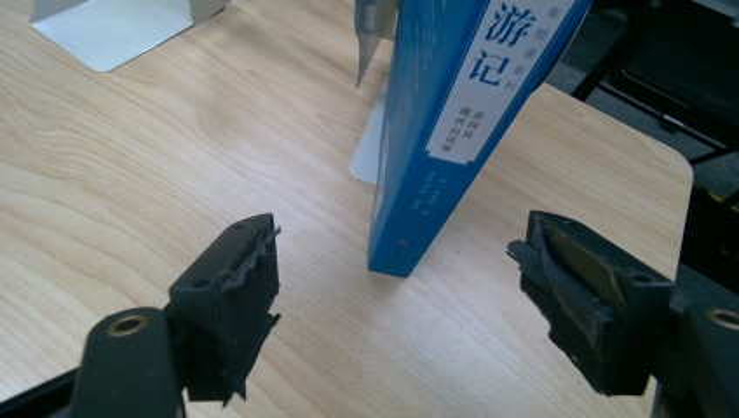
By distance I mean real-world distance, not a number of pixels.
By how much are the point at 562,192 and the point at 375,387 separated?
0.21 metres

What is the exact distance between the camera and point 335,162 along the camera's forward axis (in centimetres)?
28.8

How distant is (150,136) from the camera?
0.28 m

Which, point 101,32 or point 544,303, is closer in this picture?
point 544,303

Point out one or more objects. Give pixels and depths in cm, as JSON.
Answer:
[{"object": "bookend", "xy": [112, 30], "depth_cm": 32.5}, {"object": "book", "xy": [436, 148], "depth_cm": 14.0}]

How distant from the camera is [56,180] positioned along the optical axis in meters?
0.25

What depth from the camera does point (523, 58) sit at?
0.10 meters

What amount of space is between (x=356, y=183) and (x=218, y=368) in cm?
21.9

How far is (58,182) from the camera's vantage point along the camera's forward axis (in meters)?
0.25

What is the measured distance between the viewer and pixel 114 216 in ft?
0.79

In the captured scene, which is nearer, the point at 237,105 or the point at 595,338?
the point at 595,338

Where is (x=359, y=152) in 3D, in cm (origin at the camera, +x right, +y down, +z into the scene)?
(-0.7, -4.4, 29.6)

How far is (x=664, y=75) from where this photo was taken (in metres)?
0.82

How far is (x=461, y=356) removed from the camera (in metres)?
0.23

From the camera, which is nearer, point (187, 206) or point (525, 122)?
point (187, 206)

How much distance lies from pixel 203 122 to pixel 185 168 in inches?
1.72

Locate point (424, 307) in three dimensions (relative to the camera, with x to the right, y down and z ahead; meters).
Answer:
(0.035, 0.063, 0.241)
